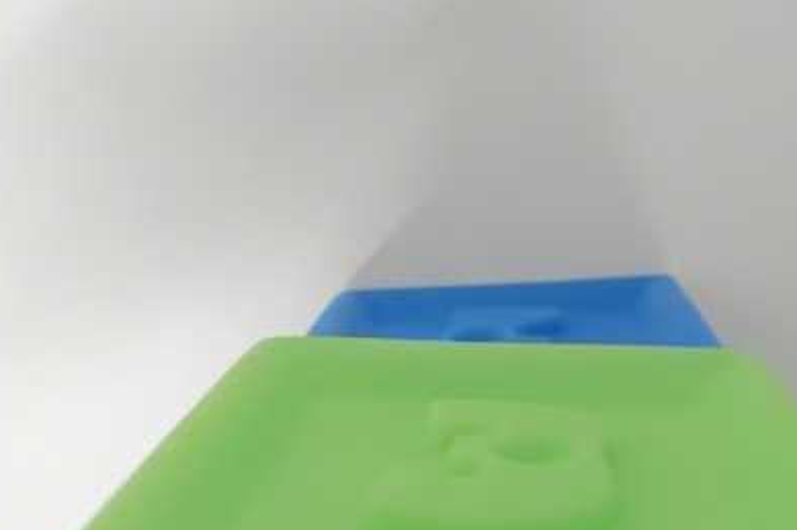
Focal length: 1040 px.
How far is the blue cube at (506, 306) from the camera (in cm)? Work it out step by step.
Physical size ~ 5.5 cm
Opposite edges: (333, 302), (698, 311)
Size in the image = sqrt((698 - 333)**2 + (311 - 302)**2) = 365 px
Depth = focal length * physical size / size in the image = 1040 * 5.5 / 365 = 15.7 cm
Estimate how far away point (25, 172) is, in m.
0.16
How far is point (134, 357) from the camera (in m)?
0.17
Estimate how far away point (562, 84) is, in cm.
15.4
